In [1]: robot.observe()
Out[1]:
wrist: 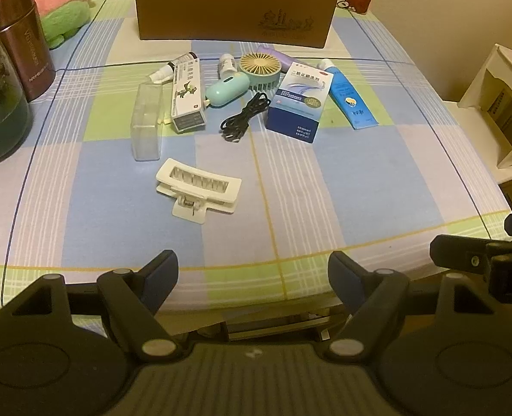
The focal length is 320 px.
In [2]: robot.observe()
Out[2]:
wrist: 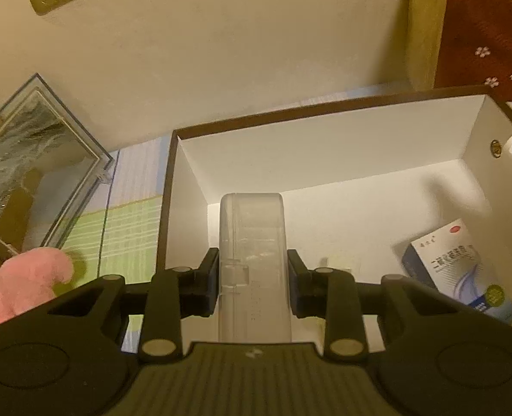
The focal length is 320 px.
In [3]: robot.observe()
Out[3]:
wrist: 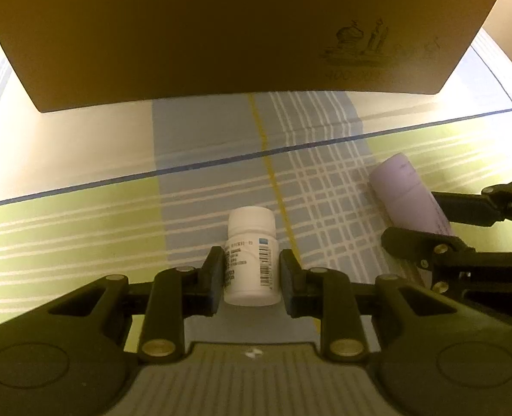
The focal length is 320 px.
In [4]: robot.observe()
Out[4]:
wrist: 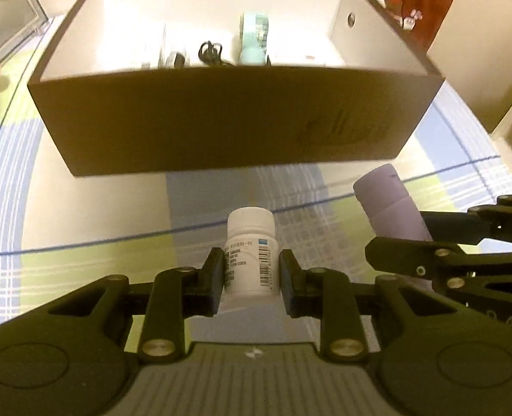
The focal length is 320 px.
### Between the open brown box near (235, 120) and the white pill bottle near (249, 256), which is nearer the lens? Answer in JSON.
{"estimate": "white pill bottle"}

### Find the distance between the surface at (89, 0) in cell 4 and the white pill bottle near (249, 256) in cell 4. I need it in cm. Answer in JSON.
{"estimate_cm": 34.6}

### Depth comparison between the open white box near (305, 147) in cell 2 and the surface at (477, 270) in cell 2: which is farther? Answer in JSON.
{"estimate": "open white box near (305, 147) in cell 2"}

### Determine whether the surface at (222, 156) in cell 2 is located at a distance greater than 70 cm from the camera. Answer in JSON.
{"estimate": false}

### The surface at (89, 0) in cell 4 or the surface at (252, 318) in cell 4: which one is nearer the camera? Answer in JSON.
{"estimate": "surface at (252, 318) in cell 4"}

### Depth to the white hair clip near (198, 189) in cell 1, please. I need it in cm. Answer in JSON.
{"estimate_cm": 31.4}

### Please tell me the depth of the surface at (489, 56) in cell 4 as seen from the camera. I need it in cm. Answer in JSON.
{"estimate_cm": 82.1}

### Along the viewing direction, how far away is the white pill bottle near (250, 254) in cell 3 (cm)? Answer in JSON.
{"estimate_cm": 14.3}

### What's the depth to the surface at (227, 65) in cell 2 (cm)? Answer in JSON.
{"estimate_cm": 40.4}

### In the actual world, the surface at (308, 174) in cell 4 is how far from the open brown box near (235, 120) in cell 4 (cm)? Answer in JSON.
{"estimate_cm": 9.9}

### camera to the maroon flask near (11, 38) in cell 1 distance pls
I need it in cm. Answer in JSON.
{"estimate_cm": 29.7}

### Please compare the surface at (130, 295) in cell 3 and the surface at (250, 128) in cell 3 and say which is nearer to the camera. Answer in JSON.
{"estimate": "surface at (130, 295) in cell 3"}

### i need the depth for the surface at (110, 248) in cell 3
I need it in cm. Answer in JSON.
{"estimate_cm": 16.9}

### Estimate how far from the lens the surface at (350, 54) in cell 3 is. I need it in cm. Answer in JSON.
{"estimate_cm": 19.4}

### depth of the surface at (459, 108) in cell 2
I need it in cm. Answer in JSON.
{"estimate_cm": 28.3}

